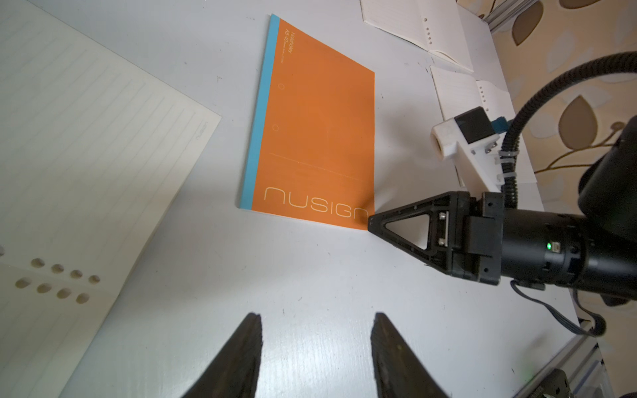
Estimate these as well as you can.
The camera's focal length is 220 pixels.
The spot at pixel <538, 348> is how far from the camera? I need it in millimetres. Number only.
362
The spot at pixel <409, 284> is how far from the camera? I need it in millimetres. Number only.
265
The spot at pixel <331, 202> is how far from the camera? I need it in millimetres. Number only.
239
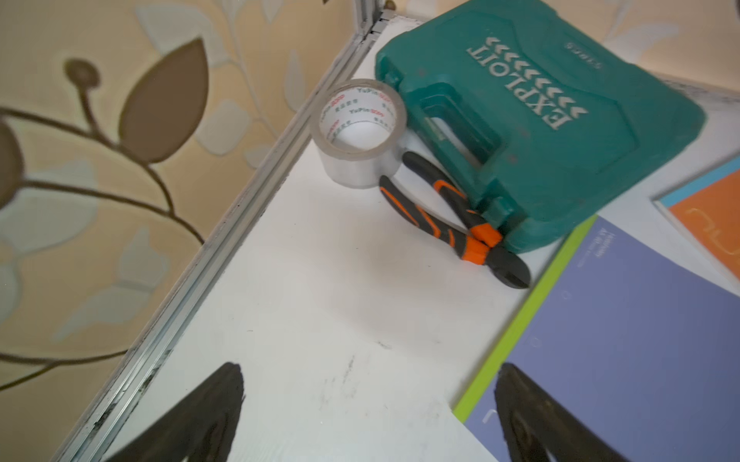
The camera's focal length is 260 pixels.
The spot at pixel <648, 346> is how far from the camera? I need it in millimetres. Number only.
200
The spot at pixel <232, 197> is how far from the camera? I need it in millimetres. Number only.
316
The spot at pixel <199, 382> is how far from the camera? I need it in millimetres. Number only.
219
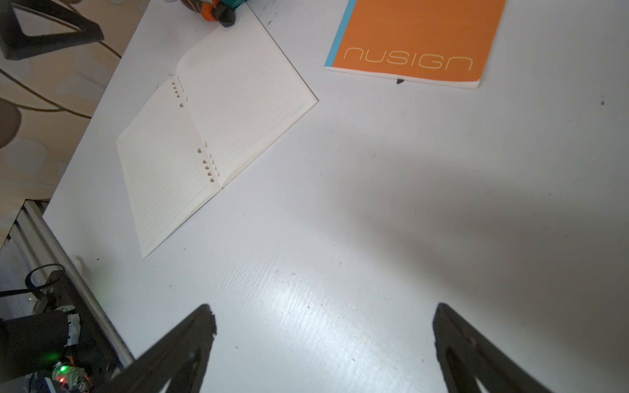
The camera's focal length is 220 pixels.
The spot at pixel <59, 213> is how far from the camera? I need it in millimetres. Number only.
389
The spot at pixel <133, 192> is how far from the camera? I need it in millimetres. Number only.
322
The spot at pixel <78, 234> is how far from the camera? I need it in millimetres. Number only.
356
